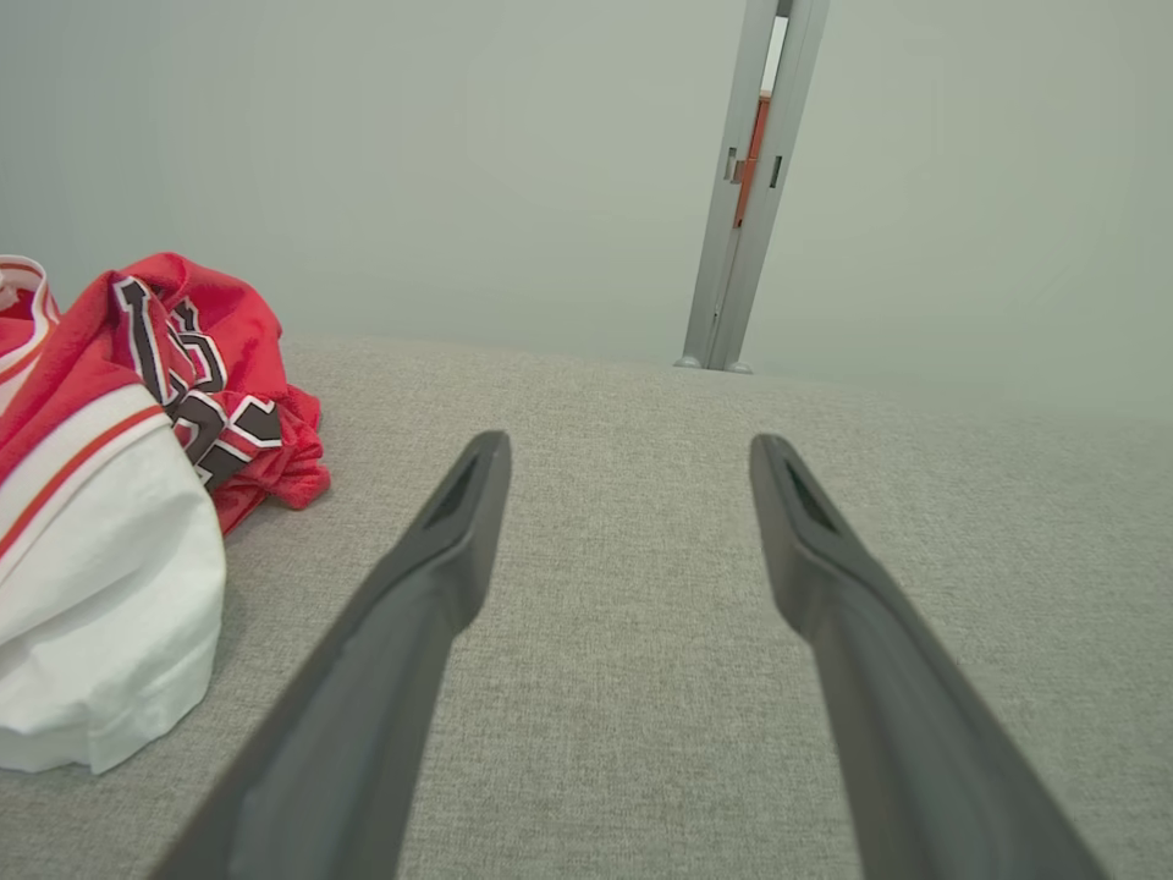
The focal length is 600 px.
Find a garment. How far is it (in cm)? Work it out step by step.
Position in the image: (31, 490)
Edges: (76, 302), (76, 762)
Apparent span = 762 - 302 = 460 px
Actual span ≈ 15.1 cm
Depth = focal length * actual span / apparent span = 600 * 15.1 / 460 = 19.7 cm
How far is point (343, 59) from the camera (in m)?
0.618
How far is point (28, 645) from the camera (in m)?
0.173
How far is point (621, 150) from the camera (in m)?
0.667
